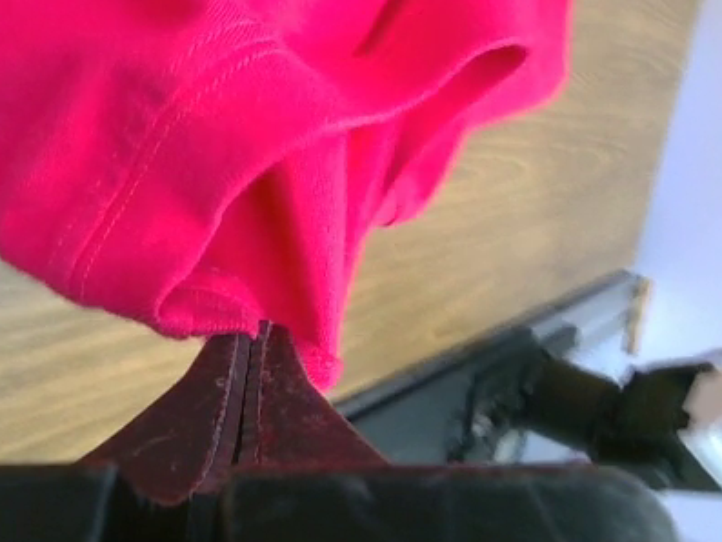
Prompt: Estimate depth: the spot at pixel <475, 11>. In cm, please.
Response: 16.6

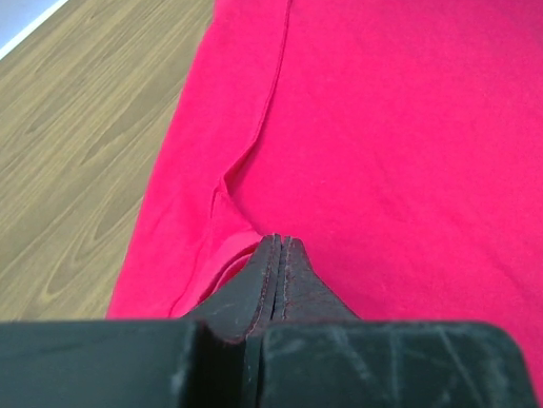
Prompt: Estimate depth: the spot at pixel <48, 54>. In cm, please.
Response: 51.5

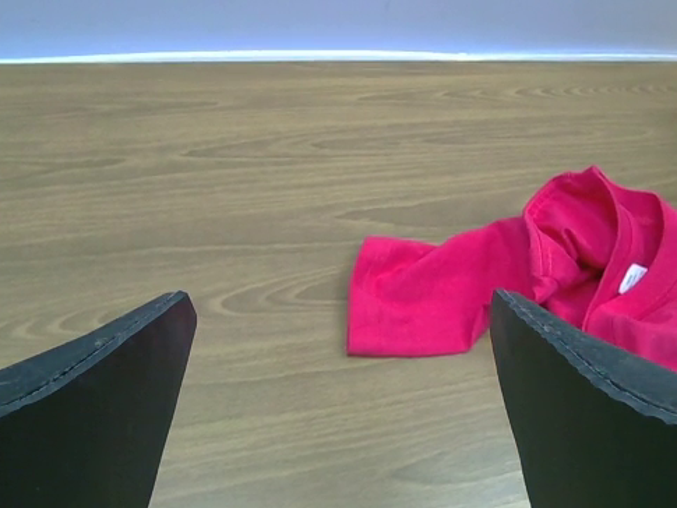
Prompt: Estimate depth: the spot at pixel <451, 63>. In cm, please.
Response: 64.5

